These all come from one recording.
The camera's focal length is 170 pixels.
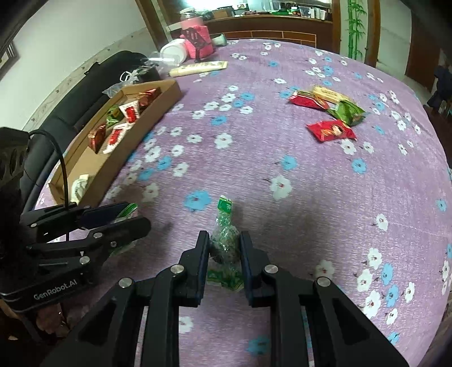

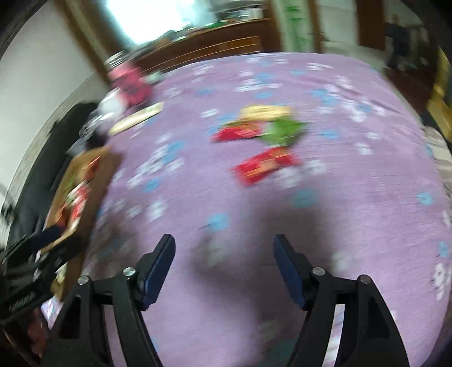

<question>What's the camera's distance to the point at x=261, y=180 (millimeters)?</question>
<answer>It's 186 mm away.</answer>
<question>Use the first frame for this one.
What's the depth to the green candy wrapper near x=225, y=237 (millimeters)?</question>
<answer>114 mm from the camera.</answer>
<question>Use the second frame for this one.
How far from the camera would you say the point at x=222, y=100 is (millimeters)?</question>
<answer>Roughly 294 mm from the viewpoint.</answer>
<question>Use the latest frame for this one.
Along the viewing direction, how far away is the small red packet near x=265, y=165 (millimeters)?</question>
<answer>I'd say 177 mm.</answer>
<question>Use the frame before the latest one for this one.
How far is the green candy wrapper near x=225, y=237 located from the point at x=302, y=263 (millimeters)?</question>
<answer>About 75 mm.</answer>
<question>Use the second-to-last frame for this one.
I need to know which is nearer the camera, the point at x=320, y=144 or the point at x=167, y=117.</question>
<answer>The point at x=320, y=144.</answer>
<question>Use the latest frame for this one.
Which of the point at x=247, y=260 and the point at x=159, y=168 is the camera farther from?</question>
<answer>The farther one is the point at x=159, y=168.</answer>
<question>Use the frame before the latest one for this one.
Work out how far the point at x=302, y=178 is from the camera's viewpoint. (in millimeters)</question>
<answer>The depth is 168 mm.</answer>
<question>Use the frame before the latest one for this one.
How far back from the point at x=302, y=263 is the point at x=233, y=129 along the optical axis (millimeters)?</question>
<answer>95 mm farther.</answer>
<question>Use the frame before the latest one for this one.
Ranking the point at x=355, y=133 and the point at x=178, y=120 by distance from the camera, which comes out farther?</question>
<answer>The point at x=178, y=120 is further away.</answer>
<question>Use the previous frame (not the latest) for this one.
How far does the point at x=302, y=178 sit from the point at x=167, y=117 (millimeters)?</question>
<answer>Roughly 233 mm.</answer>
